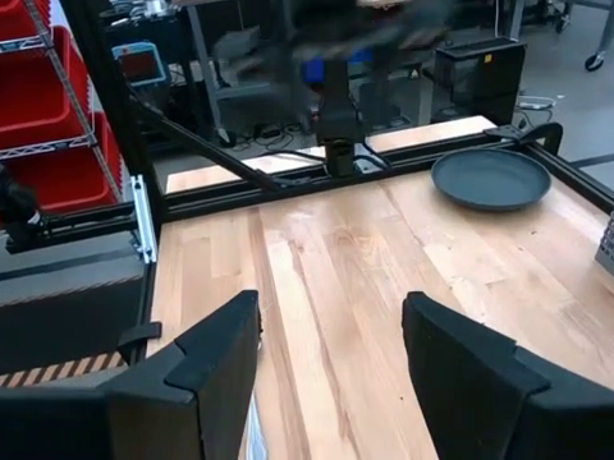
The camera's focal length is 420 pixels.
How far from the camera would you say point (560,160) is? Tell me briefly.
The depth is 0.769 metres.
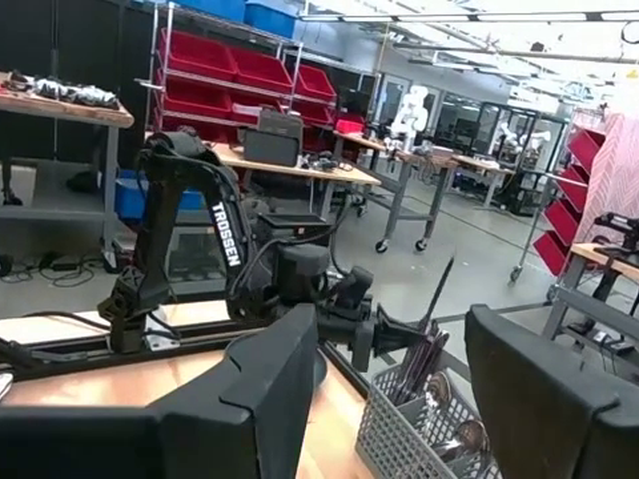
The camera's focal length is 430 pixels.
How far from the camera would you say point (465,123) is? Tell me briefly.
The depth is 5.693 metres.
